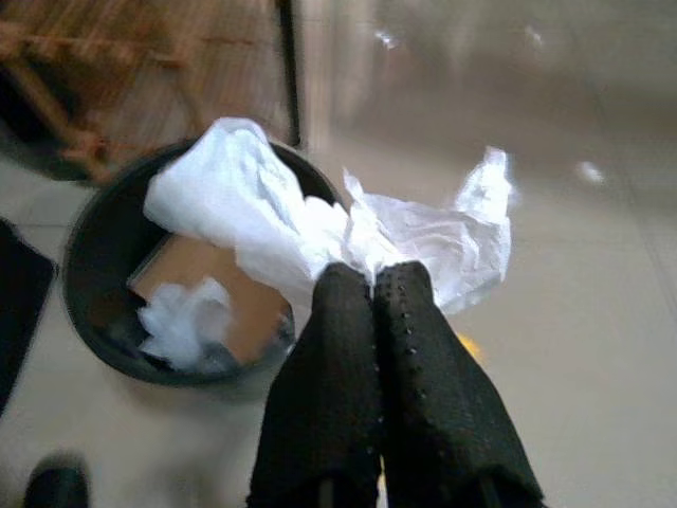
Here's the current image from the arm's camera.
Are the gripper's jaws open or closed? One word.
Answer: Closed
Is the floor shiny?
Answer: Yes, it reflects light.
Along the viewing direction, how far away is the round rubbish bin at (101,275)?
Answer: approximately 39.6 cm
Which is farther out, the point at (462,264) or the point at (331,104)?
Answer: the point at (331,104)
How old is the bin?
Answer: I can't tell the bin's age from a photo.
